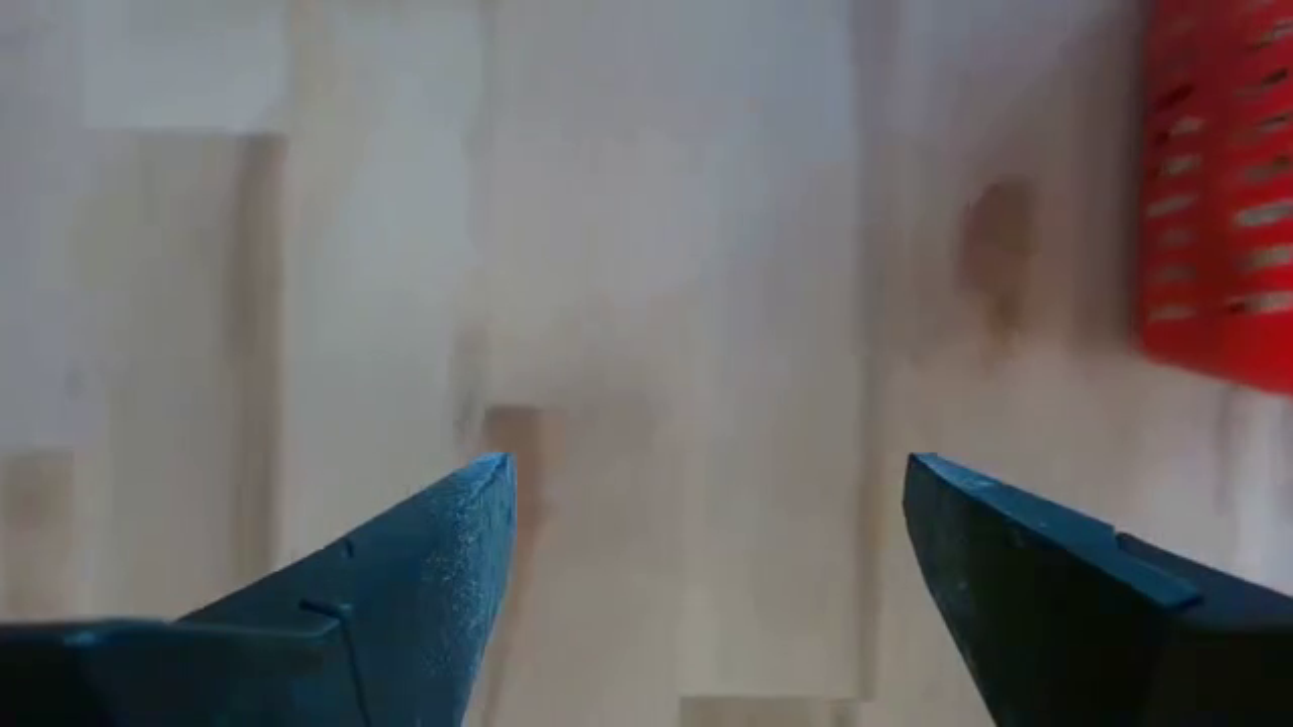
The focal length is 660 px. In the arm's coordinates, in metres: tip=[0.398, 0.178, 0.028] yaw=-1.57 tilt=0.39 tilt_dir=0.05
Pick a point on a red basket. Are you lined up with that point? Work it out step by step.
Red basket: pixel (1211, 202)
Spot straight below the gripper: (708, 456)
Gap right in the picture: about 0.088 m
Gap up in the picture: about 0.048 m
Picture right, in the arm's axes = (cos(yaw), sin(yaw)) = (cos(-1.57), sin(-1.57)) = (0.001, -1.000)
Picture up, in the arm's axes = (-sin(yaw), cos(yaw)) = (1.000, 0.001)
Move = gap right * picture right + gap up * picture up = 0.088 * (0.001, -1.000) + 0.048 * (1.000, 0.001) = (0.048, -0.088) m
Goal = tip + move = (0.398, 0.178) + (0.048, -0.088) = (0.446, 0.090) m
Length of the move = sqrt(0.048^2 + (-0.088)^2) = 0.100 m
Lined up (within 0.02 m)? 0.100 >= 0.02, so no
